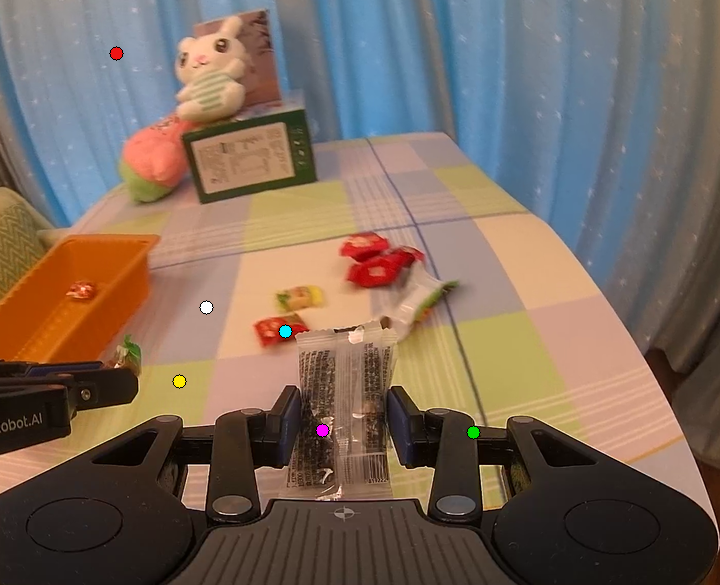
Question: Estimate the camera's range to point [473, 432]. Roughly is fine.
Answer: 9 centimeters

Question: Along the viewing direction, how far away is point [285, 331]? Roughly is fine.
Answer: 33 centimeters

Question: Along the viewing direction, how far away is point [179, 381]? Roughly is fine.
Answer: 31 centimeters

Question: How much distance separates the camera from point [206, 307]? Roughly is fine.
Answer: 39 centimeters

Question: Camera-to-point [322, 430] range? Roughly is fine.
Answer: 13 centimeters

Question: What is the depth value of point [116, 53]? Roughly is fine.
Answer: 73 centimeters

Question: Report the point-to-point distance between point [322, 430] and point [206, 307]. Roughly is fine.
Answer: 30 centimeters

